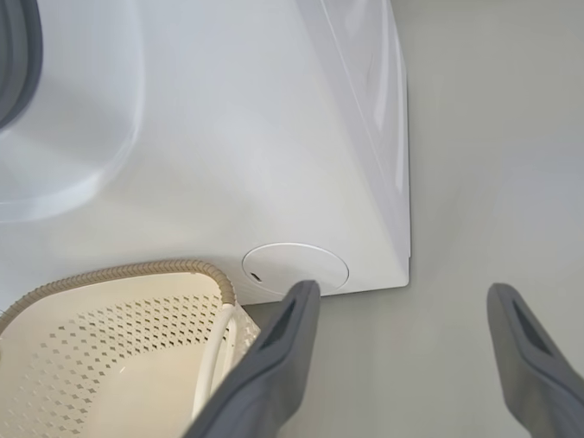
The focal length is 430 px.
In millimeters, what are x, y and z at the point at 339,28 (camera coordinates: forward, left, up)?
(282, -32, 128)

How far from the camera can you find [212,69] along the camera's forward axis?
0.261m

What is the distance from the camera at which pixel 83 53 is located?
0.292m

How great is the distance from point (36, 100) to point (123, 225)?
0.119m

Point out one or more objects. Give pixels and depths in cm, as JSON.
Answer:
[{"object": "machine", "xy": [226, 130], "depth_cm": 29.8}, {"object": "grey gasket", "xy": [22, 43], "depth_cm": 29.4}]

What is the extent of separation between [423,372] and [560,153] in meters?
0.312

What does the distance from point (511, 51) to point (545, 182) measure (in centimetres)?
27.4

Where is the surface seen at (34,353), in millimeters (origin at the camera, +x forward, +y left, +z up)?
(508, 269, -144)

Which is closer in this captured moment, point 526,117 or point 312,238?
point 312,238

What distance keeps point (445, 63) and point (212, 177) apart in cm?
48.7

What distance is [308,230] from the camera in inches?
14.71

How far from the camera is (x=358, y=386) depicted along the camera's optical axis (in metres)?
0.407

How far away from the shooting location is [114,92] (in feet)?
1.009

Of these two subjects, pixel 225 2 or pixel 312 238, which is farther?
pixel 312 238

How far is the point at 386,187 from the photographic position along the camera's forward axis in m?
0.361

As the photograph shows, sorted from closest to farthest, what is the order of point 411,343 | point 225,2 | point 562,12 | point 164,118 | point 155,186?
point 225,2
point 164,118
point 155,186
point 411,343
point 562,12

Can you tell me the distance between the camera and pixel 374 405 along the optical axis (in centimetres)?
38.9

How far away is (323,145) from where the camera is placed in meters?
0.293
